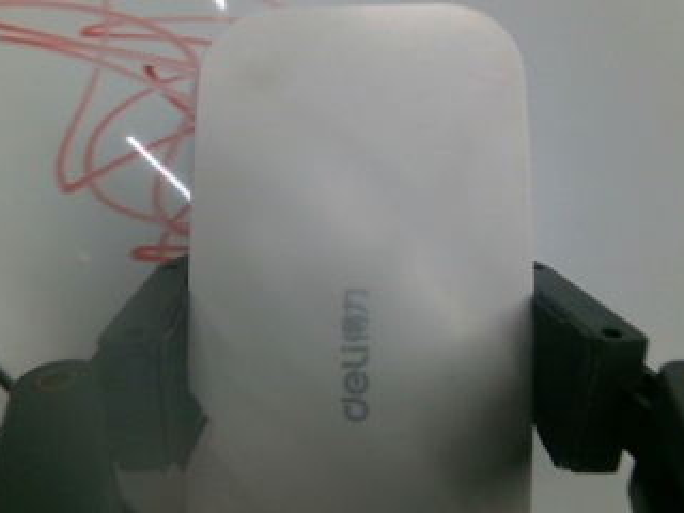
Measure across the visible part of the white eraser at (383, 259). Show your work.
True size ≈ 5.8 cm
Edges: (191, 259), (531, 259)
Size in the image = 531 - 191 = 340 px
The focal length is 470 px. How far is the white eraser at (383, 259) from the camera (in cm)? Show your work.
Depth = focal length × true size / size in the image = 470 × 5.8 / 340 = 8.0 cm
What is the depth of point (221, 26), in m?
0.11
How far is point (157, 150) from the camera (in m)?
0.11
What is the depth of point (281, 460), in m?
0.08
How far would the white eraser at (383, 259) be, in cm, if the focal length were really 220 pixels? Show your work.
Depth = focal length × true size / size in the image = 220 × 5.8 / 340 = 3.8 cm
